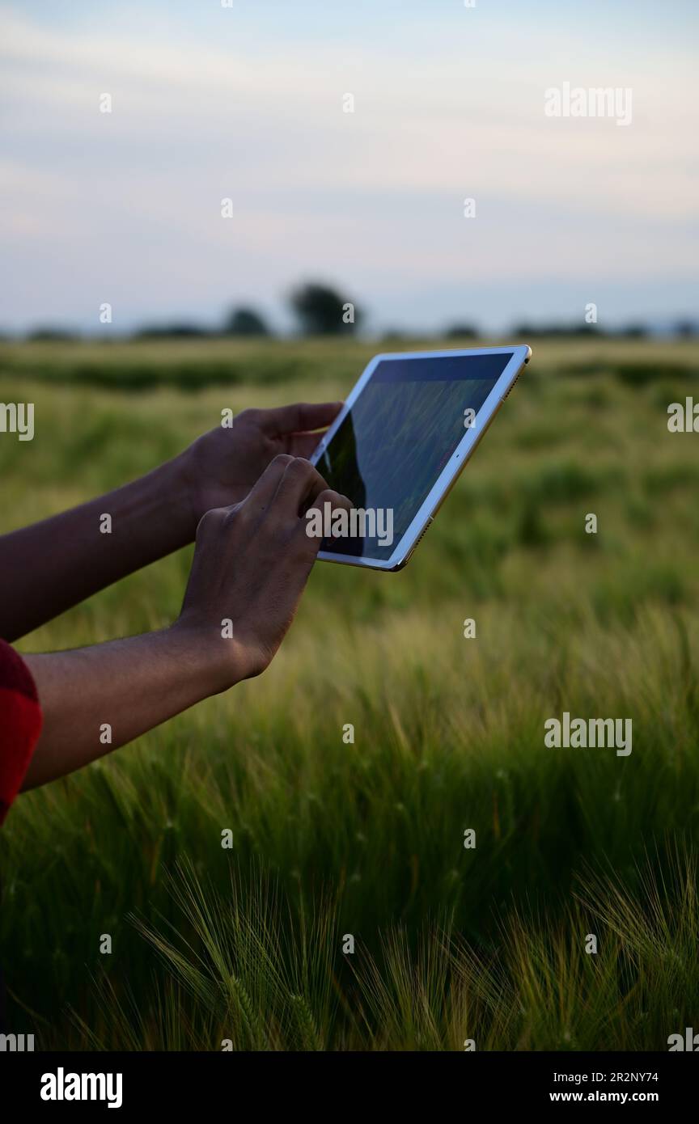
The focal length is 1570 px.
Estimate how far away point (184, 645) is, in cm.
101.1
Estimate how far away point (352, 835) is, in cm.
147.1
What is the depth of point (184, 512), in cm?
140.2
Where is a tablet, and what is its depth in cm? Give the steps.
Position in the image: (407, 445)
Opposite edges: (328, 559), (474, 348)
Size in the image = √((474 - 328)² + (559 - 348)²) = 257 px
Physical size ≈ 20.5 cm
Depth = focal length · physical size / size in the image = 1570 · 20.5 / 257 = 125.2 cm
